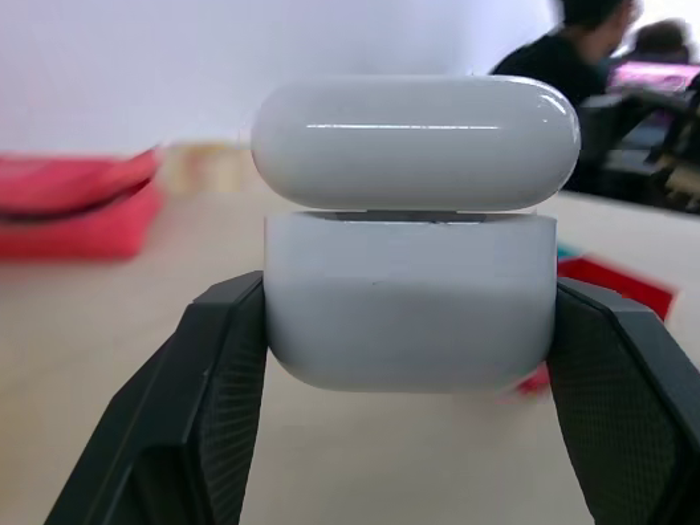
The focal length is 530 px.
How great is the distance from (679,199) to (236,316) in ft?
0.696

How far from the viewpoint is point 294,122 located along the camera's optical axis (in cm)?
8.3

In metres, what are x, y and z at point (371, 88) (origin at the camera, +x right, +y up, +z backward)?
(0.003, 0.028, -0.083)

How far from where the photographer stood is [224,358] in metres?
0.070

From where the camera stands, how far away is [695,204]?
0.703 feet

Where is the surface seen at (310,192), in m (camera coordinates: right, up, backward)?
(-0.006, 0.011, -0.085)

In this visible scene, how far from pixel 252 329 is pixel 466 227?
0.038 metres

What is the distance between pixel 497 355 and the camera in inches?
3.30

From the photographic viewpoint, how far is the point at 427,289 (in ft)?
0.276

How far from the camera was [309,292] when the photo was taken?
86 millimetres

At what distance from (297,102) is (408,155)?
0.020 meters

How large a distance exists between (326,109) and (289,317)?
34mm

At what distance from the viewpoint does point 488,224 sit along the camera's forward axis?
0.279ft

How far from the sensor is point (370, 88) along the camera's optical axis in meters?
0.083

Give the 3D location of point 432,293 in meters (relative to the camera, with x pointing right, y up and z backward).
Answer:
(0.013, -0.005, -0.084)

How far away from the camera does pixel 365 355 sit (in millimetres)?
86

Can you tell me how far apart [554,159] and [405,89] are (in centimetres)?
2.6

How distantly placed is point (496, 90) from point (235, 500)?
0.072 m
